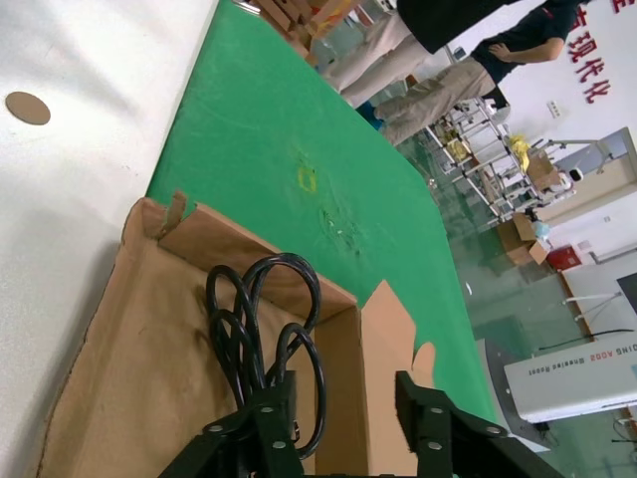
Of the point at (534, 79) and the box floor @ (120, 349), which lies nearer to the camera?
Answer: The box floor @ (120, 349) is nearer.
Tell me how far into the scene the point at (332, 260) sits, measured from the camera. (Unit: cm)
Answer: I'd say 45.7 centimetres.
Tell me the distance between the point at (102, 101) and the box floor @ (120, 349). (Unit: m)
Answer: I'd say 0.207 metres.
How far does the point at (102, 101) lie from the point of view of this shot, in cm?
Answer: That's 31.5 centimetres.
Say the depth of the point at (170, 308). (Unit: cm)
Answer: 26.9 centimetres from the camera.
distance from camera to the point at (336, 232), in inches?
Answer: 19.3 inches from the camera.
